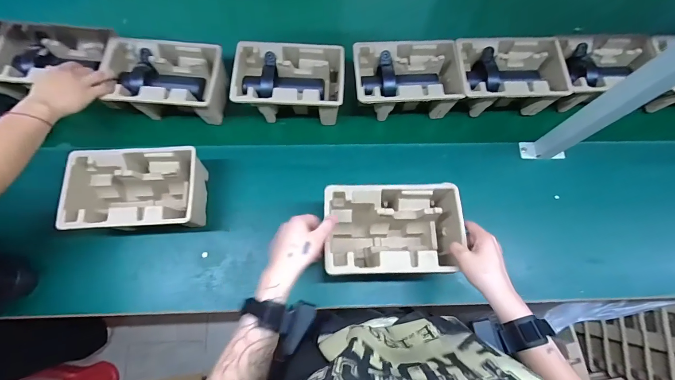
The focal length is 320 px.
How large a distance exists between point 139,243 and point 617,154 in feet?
4.476

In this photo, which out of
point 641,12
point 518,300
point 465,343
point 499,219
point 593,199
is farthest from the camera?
point 499,219

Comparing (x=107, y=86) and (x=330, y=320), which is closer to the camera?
(x=330, y=320)

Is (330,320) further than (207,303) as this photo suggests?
No

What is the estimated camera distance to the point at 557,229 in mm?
1434

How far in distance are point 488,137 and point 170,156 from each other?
2.452 ft

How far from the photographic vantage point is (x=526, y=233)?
5.097 feet

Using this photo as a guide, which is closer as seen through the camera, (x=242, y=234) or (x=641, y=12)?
(x=242, y=234)

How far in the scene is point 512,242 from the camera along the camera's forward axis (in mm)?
1638

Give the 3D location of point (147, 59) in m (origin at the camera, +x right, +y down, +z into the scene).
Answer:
(-0.398, -0.273, 0.665)

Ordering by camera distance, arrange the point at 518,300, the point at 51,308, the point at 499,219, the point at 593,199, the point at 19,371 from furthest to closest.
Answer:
the point at 499,219
the point at 593,199
the point at 19,371
the point at 51,308
the point at 518,300

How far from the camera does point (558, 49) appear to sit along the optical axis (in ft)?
2.223

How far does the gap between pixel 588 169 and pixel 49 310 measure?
158.6cm

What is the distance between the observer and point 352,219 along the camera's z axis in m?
0.580

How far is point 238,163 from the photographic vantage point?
0.649 meters

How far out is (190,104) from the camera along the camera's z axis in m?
0.646

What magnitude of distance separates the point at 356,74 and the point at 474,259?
1.395 feet

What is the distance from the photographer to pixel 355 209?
56.7cm

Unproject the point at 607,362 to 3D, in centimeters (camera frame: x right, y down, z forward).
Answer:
(70.8, 45.1, 83.3)

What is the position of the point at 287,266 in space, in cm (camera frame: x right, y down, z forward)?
(-6.8, 10.3, 42.9)

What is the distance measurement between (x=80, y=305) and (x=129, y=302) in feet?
0.298

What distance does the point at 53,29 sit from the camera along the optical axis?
677mm

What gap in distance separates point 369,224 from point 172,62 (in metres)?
0.551
